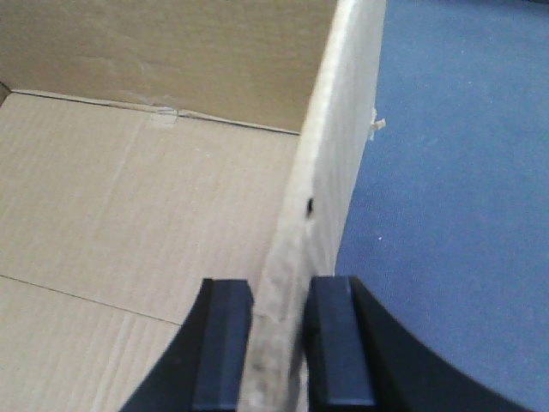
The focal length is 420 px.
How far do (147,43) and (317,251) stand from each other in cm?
22.2

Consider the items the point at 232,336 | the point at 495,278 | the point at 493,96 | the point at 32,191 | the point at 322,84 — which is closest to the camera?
the point at 232,336

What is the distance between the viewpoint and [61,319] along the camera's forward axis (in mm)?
290

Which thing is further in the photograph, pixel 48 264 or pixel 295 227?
pixel 48 264

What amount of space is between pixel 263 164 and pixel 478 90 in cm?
45.5

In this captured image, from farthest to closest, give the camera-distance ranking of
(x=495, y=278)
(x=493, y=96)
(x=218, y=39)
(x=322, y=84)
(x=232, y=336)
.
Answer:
(x=493, y=96) → (x=495, y=278) → (x=218, y=39) → (x=322, y=84) → (x=232, y=336)

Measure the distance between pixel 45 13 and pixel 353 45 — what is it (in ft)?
0.80

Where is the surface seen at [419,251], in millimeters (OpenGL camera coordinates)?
(168, -68, -494)

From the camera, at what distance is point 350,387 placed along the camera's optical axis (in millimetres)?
75

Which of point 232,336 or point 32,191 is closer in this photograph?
point 232,336

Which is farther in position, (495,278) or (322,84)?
(495,278)

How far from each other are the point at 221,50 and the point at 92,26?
0.290 feet

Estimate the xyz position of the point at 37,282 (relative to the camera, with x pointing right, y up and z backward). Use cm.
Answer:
(-16.9, -6.5, -30.4)

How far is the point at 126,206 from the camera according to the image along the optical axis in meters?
0.32

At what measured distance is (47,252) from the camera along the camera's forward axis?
12.28 inches

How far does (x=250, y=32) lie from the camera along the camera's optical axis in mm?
250

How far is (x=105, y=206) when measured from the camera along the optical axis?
0.32 meters

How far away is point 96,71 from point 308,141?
27.4cm

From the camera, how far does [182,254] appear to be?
29.8cm

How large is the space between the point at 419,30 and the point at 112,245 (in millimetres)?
617

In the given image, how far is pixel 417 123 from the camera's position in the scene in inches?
23.42

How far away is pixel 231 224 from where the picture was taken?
305mm

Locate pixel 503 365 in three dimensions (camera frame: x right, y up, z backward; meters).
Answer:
(0.228, -0.172, -0.423)
